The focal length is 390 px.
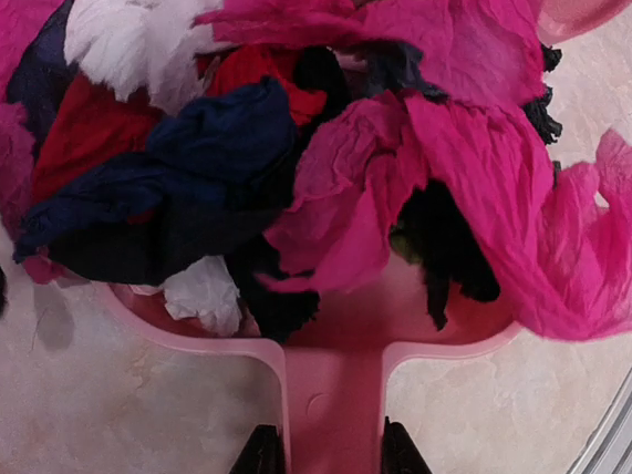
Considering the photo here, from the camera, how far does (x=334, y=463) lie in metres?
0.074

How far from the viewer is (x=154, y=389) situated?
4.49 inches

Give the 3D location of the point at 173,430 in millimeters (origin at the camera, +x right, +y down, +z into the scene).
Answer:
(-48, 64, 113)

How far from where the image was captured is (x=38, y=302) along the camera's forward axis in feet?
0.358

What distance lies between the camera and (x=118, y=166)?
0.270 ft

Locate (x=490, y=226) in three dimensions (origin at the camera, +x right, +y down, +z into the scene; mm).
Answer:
(37, -2, 78)

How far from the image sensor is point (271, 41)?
83 mm

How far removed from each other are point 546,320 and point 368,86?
70 mm

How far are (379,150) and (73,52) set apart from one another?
80mm

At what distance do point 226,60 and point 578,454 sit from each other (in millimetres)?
228

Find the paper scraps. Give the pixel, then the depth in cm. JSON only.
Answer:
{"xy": [455, 168], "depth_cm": 8.0}

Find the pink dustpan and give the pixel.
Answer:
[333, 347]

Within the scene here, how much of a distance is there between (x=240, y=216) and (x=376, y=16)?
2.20 inches

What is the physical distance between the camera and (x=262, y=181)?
3.49 inches

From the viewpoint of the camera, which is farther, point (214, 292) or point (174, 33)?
point (214, 292)

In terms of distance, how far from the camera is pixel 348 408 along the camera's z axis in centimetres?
8.2

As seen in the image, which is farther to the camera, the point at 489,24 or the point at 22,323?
the point at 22,323

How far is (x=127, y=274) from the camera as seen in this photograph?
8.3 centimetres
